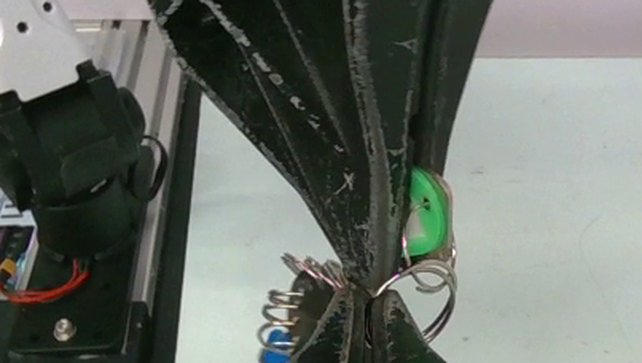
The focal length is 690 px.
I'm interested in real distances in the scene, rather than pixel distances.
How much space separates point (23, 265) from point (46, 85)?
0.553 feet

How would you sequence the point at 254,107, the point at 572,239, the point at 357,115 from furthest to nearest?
the point at 572,239 → the point at 254,107 → the point at 357,115

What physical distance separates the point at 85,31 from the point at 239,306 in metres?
0.392

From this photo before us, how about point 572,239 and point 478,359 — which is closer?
point 478,359

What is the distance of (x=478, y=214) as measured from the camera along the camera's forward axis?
54.9 centimetres

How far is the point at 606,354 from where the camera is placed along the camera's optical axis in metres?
0.451

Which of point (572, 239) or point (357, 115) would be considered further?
point (572, 239)

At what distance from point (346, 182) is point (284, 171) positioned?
0.020 meters

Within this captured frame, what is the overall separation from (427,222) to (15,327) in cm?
39.5

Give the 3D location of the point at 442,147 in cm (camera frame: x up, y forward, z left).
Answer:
(0.7, 14.6, -2.6)

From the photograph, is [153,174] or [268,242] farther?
[153,174]

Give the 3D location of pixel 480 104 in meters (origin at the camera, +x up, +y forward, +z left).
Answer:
(0.073, 0.653, -0.153)

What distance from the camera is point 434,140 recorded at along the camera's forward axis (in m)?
0.143

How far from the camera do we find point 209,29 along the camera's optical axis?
6.02 inches

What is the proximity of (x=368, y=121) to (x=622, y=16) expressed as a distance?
0.733 m

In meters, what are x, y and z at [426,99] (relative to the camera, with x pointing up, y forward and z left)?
(0.016, 0.136, -0.021)

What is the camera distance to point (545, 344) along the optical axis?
457 mm

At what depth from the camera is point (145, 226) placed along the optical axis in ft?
1.733

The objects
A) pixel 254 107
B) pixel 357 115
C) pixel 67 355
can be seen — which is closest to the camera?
pixel 357 115

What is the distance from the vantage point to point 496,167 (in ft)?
1.927

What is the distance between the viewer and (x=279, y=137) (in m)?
0.161

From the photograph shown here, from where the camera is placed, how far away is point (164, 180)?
57.2 centimetres

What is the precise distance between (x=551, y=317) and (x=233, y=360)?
0.224 meters
